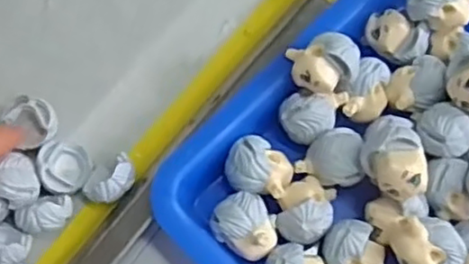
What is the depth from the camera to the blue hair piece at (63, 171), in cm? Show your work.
Edges: (35, 168), (92, 168)
Real span across the line of sight ≈ 2.5 cm
Apparent span = 92 − 35 = 57 px
Focal length ≈ 660 px
Distance from the camera = focal length × real span ÷ apparent span = 660 × 2.5 ÷ 57 = 28.9 cm
